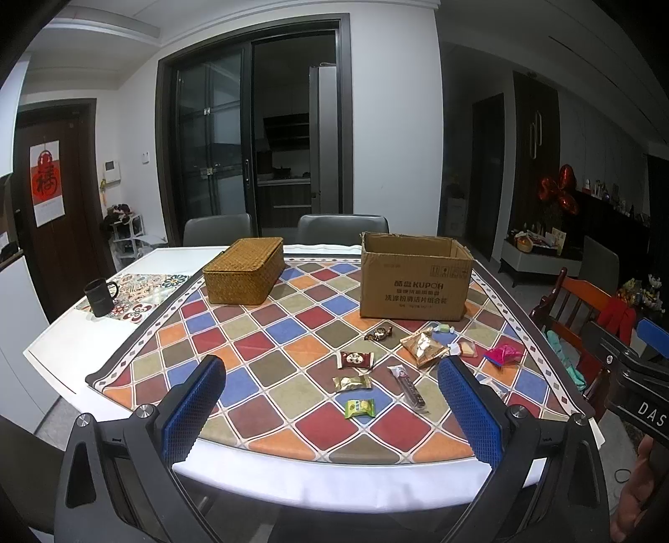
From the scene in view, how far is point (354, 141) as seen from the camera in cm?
141.5

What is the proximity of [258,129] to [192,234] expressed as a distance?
117.96 inches

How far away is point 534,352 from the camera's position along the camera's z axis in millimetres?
400

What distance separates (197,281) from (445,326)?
69.6 cm

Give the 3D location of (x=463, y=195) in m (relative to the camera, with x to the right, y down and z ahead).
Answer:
(1.957, -1.317, 3.310)

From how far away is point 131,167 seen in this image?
1.557 meters

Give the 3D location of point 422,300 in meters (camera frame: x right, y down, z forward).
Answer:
(0.185, 0.033, 0.502)

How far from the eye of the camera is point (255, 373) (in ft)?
1.326

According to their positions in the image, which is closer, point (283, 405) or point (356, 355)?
point (283, 405)

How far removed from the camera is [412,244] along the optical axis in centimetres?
59.3

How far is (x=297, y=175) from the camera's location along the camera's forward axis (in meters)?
3.571

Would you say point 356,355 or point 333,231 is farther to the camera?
point 333,231

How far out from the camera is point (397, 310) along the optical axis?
0.524m

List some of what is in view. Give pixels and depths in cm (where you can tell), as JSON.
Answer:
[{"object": "bench", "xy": [176, 255], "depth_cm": 95.6}, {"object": "long dark bar", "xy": [408, 386], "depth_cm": 35.3}, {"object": "black mug", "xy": [99, 298]}, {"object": "green candy", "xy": [360, 408], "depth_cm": 32.8}]

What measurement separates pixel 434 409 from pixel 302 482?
0.213 m

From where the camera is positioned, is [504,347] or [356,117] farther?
[356,117]

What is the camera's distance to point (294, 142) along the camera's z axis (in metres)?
3.390

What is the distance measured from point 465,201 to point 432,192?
224.6 centimetres
